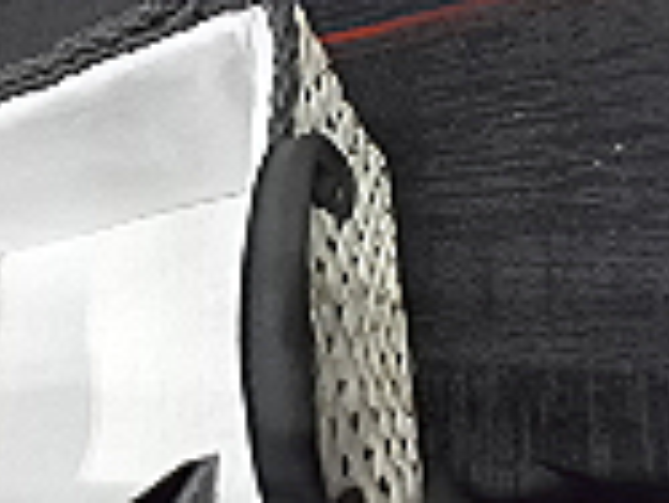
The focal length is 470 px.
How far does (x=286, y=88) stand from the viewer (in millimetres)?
167

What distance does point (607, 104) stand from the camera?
28.9 centimetres

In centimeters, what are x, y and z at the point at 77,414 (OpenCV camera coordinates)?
(-20.0, 12.7, 34.7)

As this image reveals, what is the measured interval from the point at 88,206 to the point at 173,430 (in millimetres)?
174

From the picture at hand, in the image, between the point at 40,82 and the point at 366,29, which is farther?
the point at 366,29

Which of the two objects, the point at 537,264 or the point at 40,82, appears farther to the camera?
the point at 537,264

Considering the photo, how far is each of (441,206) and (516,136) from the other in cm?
6.2

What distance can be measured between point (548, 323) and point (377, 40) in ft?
0.78

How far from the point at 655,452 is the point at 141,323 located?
325 millimetres

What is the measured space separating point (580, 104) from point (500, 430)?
0.652ft

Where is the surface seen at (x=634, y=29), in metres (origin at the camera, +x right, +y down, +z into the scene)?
(0.179, -0.133, 0.295)

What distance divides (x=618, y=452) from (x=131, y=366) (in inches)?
12.24

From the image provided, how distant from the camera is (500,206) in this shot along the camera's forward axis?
0.972ft

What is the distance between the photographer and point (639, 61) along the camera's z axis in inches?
11.38

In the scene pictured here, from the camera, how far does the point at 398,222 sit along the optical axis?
1.038ft

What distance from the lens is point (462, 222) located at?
0.30 m

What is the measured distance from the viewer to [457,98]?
32.4cm

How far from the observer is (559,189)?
28.6 cm

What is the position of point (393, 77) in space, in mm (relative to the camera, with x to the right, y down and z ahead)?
(42, -127, 346)

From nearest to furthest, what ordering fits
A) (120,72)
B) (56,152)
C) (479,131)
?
(120,72), (56,152), (479,131)

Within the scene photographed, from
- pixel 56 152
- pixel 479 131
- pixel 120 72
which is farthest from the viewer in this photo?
pixel 479 131

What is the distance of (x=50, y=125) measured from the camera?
0.23 meters

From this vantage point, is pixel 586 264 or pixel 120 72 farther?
pixel 586 264
